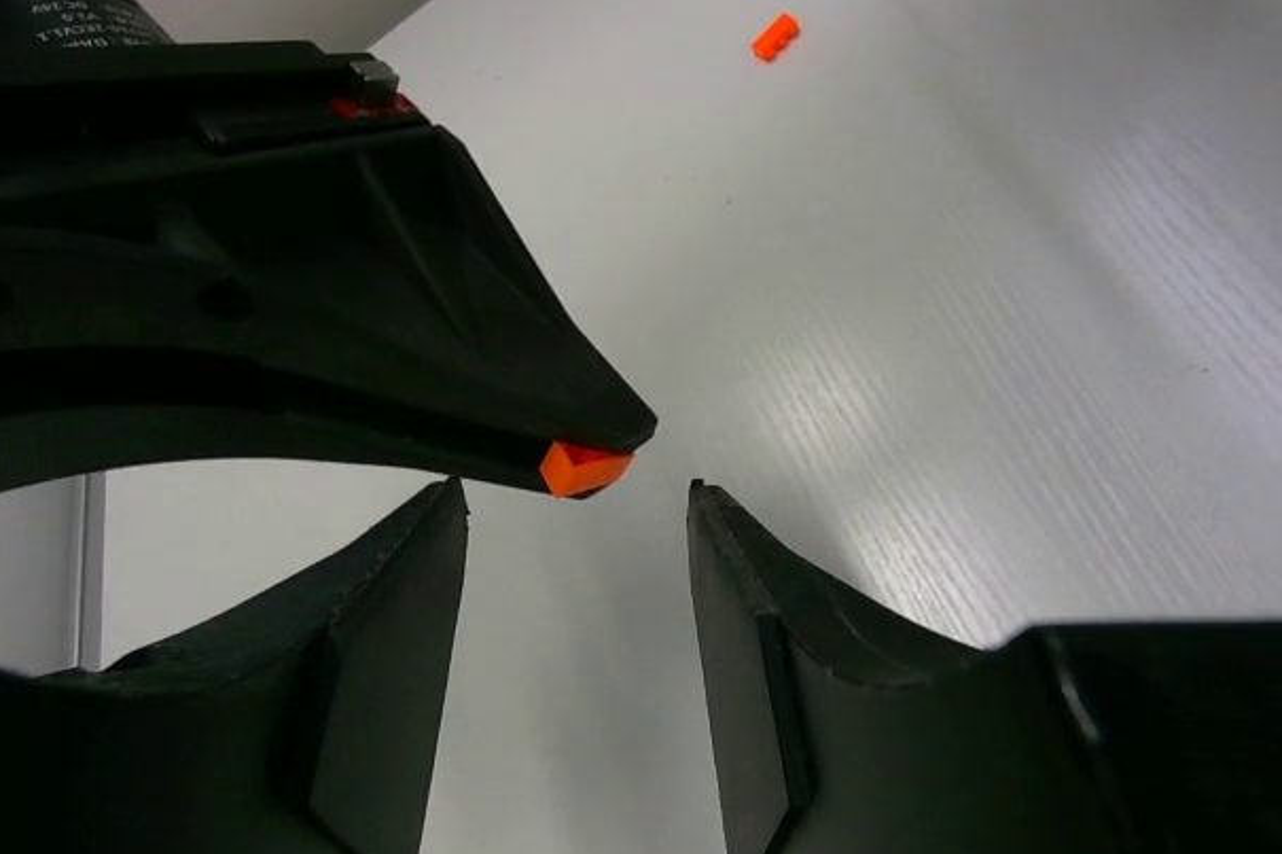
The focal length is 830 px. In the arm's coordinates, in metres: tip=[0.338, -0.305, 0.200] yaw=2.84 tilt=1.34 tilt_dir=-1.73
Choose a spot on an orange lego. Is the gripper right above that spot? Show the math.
Orange lego: pixel (785, 28)
Spot straight below the gripper: (871, 644)
Error right in the picture ≈ 0.002 m
Error up in the picture ≈ 0.303 m
Picture right, in the arm's axes = (cos(yaw), sin(yaw)) = (cos(2.84), sin(2.84)) = (-0.955, 0.297)
Picture up, in the arm's axes = (-sin(yaw), cos(yaw)) = (-0.297, -0.955)
Move = error right · picture right + error up · picture up = 0.002 · (-0.955, 0.297) + 0.303 · (-0.297, -0.955) = (-0.092, -0.289) m
Target = tip + move = (0.338, -0.305) + (-0.092, -0.289) = (0.246, -0.594) m
Length of the move = √((-0.092)² + (-0.289)²) = 0.303 m
Lined up (within 0.02 m)? 0.303 ≥ 0.02, so no
